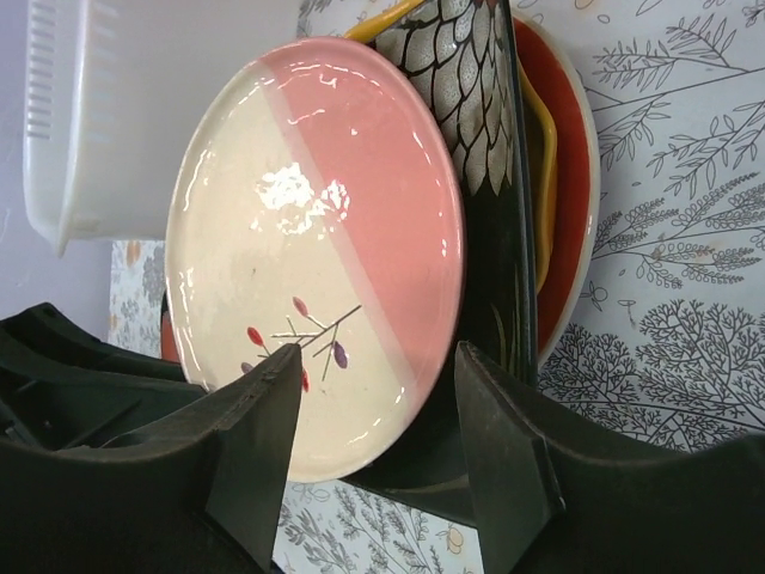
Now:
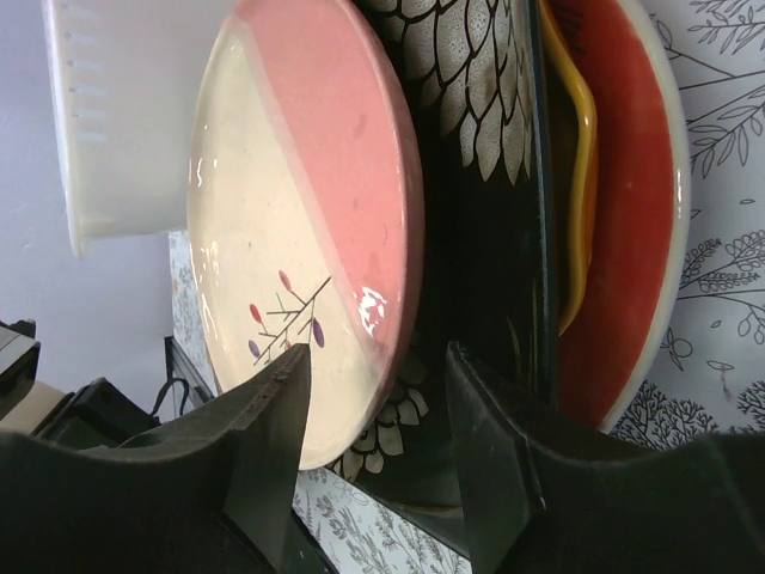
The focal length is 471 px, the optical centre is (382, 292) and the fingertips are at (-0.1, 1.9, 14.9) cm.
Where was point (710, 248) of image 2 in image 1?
[615, 218]
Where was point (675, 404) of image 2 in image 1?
[598, 338]
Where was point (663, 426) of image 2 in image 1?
[590, 357]
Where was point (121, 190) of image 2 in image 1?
[114, 193]
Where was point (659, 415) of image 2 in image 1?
[586, 349]
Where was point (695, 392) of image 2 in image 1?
[610, 326]
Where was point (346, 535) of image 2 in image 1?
[303, 538]
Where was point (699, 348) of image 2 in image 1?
[612, 292]
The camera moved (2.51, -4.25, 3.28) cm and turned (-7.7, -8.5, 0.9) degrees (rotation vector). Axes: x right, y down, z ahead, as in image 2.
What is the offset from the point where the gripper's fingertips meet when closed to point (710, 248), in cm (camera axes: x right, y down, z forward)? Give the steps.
Match in image 1: (615, 218)
Lens distortion: small
Without the rotation = (615, 218) rotated by (7.7, 8.5, -0.9) degrees = (718, 136)
Parallax in y = 136 - 248 = -112 px
Pixels from centre = 136 - 292 = -156 px
Depth = (focal length · move down - pixels from centre · move ahead) / parallax = (471 · (-4.25) - (-156) · 3.28) / (-112) = (-2001.75 - (-511.68)) / (-112) = -1490.07 / (-112) = 13.3 cm
Right of the camera = (x - centre x) · depth / focal length = (710 - 382) · 13.3 / 471 = 9.3 cm
Down from the camera = (y - centre y) · depth / focal length = (248 - 292) · 13.3 / 471 = -1.2 cm
Offset = (right, down, depth) - fingertips = (9.3, -1.2, 13.3) - (-0.1, 1.9, 14.9) = (9.4, -3.1, -1.6) cm
Would closing now pinch that exact spot? no
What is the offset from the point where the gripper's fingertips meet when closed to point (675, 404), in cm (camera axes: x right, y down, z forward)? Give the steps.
Match in image 1: (598, 338)
Lens distortion: small
Without the rotation = (598, 338) rotated by (7.7, 8.5, -0.9) degrees = (689, 271)
Parallax in y = 271 - 404 = -133 px
Pixels from centre = 271 - 292 = -21 px
Depth = (focal length · move down - pixels from centre · move ahead) / parallax = (471 · (-4.25) - (-21) · 3.28) / (-133) = (-2001.75 - (-68.88)) / (-133) = -1932.87 / (-133) = 14.5 cm
Right of the camera = (x - centre x) · depth / focal length = (675 - 382) · 14.5 / 471 = 9.0 cm
Down from the camera = (y - centre y) · depth / focal length = (404 - 292) · 14.5 / 471 = 3.4 cm
Offset = (right, down, depth) - fingertips = (9.0, 3.4, 14.5) - (-0.1, 1.9, 14.9) = (9.1, 1.5, -0.4) cm
Would closing now pinch that exact spot? no
